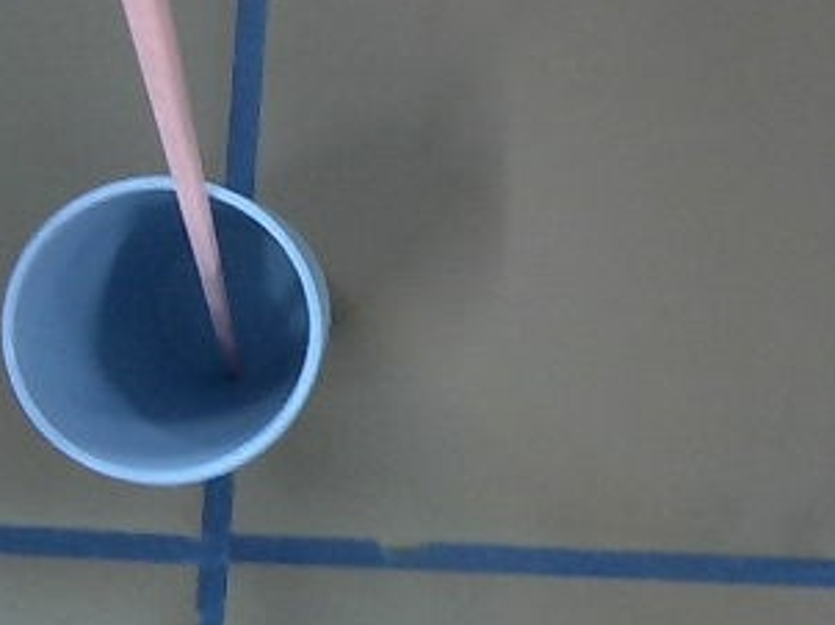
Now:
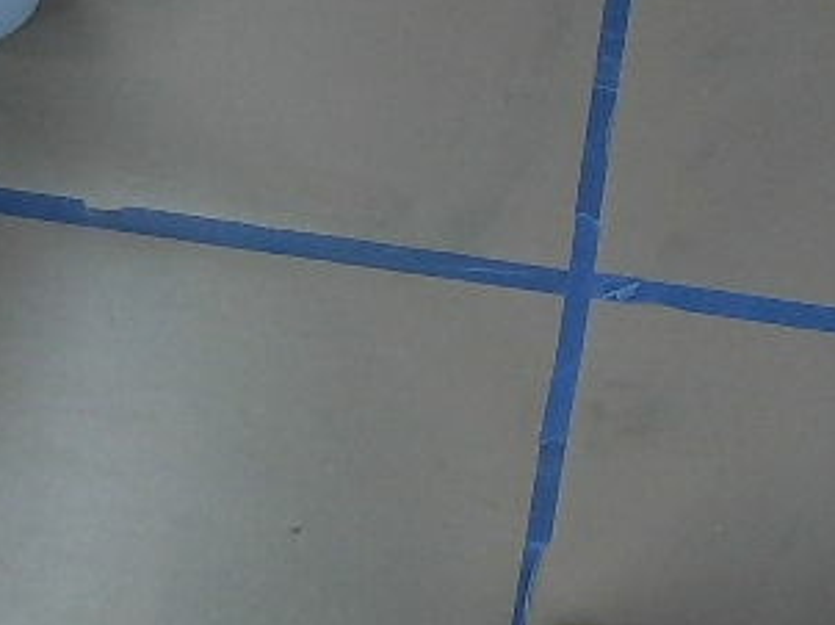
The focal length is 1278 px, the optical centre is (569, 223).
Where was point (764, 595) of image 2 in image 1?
out of view
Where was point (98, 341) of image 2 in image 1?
out of view
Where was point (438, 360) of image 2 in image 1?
out of view
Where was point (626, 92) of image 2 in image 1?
out of view
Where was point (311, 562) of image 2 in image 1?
out of view
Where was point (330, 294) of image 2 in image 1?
[660, 617]
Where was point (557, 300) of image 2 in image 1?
out of view
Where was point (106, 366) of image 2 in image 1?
out of view
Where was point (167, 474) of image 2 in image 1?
out of view
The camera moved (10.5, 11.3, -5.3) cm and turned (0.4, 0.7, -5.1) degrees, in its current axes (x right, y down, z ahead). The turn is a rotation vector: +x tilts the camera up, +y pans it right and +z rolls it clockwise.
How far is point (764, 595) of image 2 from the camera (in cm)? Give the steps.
Match in image 1: out of view, so can't triangulate
Depth by eye ≈ 50.2 cm
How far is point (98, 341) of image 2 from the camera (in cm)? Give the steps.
Match in image 1: out of view, so can't triangulate
Depth by eye ≈ 48.6 cm
